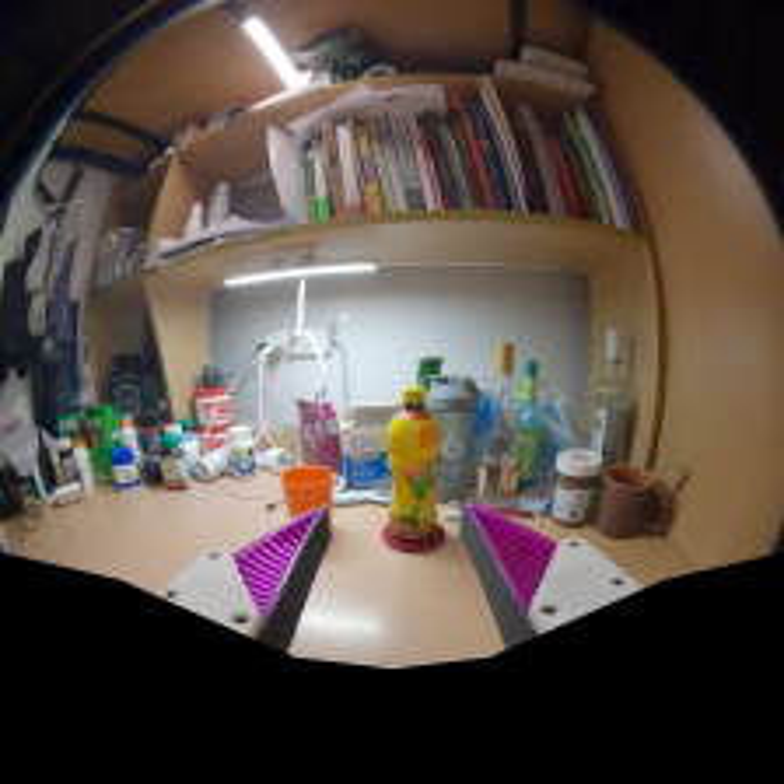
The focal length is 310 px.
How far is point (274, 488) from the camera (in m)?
0.559
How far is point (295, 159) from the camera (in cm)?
45.9
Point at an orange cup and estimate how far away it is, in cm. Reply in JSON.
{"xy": [306, 488], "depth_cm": 37.7}
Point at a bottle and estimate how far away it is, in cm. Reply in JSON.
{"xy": [411, 435], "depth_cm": 35.6}
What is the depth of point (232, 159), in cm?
53.4
